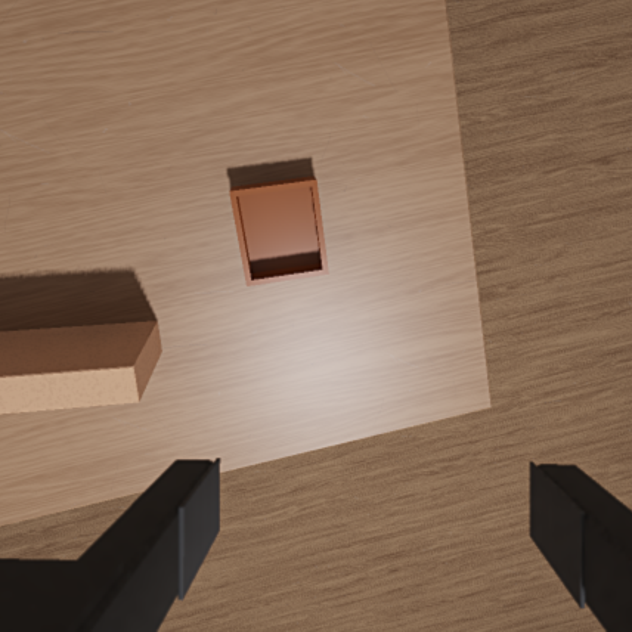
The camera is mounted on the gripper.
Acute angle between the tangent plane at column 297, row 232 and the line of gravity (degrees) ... 90
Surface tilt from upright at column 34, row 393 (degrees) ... 90
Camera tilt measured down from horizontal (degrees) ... 68
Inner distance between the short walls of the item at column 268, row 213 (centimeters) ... 6
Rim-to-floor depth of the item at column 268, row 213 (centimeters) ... 2
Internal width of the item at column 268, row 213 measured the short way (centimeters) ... 6
